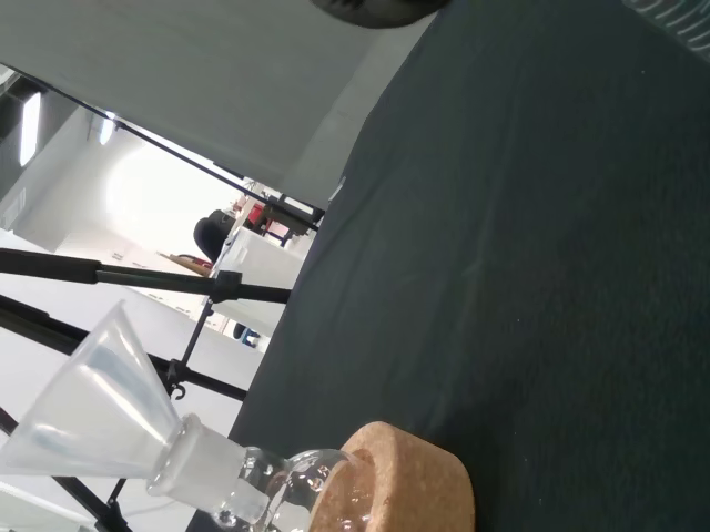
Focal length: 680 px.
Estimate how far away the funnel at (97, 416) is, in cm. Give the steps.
Actual size ≈ 4.0 cm
Opposite edges: (52, 381), (156, 461)
Size in pixels = sqrt((156 - 52)^2 + (461 - 381)^2) = 131 px
Distance = focal length * actual size / size in pixels = 680 * 4.0 / 131 = 20.8 cm
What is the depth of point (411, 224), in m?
0.460
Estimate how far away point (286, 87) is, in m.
1.326
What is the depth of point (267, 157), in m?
1.495
